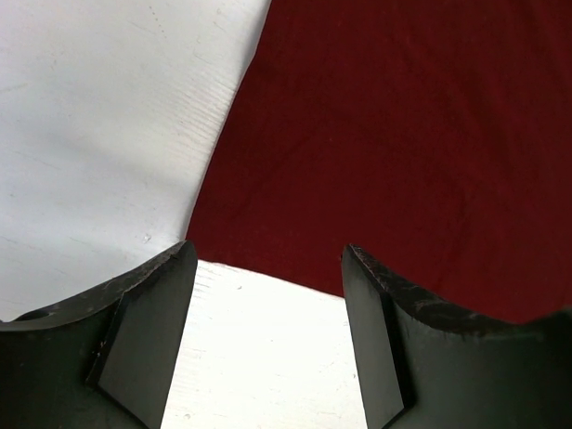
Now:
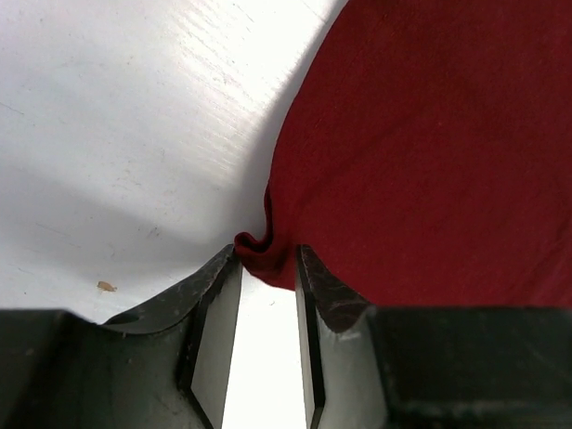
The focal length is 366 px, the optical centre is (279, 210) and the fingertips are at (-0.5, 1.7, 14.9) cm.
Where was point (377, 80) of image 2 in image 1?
[275, 118]
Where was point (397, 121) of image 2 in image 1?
[297, 142]
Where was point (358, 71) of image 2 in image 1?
[262, 114]
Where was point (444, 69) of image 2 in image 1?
[320, 105]
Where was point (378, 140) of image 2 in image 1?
[287, 156]
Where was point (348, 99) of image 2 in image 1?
[258, 132]
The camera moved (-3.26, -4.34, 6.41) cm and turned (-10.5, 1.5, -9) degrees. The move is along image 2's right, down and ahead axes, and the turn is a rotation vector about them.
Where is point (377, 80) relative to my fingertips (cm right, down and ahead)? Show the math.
In image 1: (275, 118)
Lens distortion: small
Without the rotation = (275, 118) rotated by (10.5, -1.5, 9) degrees = (286, 42)
Shift in x = 286 - 377 = -91 px
Pixels from centre = 286 - 279 = 7 px
Depth = (focal length × move right - pixels from centre × move ahead) / shift = (366 × (-3.26) - 7 × 6.41) / (-91) = (-1193.16 - 44.87) / (-91) = -1238.03 / (-91) = 13.6 cm
Right of the camera = (x - centre x) × depth / focal length = (377 - 279) × 13.6 / 366 = 3.6 cm
Down from the camera = (y - centre y) × depth / focal length = (80 - 210) × 13.6 / 366 = -4.8 cm
From the fingertips = (right, down, depth) - fingertips = (3.6, -4.8, 13.6) - (-0.5, 1.7, 14.9) = (4.1, -6.5, -1.3) cm
Between the fingers? no
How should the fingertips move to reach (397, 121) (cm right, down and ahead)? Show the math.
In image 1: (297, 142)
Lens distortion: small
Without the rotation = (297, 142) rotated by (10.5, -1.5, 9) degrees = (305, 73)
Shift in x = 305 - 397 = -92 px
Pixels from centre = 305 - 279 = 26 px
Depth = (focal length × move right - pixels from centre × move ahead) / shift = (366 × (-3.26) - 26 × 6.41) / (-92) = (-1193.16 - 166.66) / (-92) = -1359.82 / (-92) = 14.8 cm
Right of the camera = (x - centre x) × depth / focal length = (397 - 279) × 14.8 / 366 = 4.8 cm
Down from the camera = (y - centre y) × depth / focal length = (121 - 210) × 14.8 / 366 = -3.6 cm
From the fingertips = (right, down, depth) - fingertips = (4.8, -3.6, 14.8) - (-0.5, 1.7, 14.9) = (5.3, -5.3, -0.1) cm
Between the fingers? no
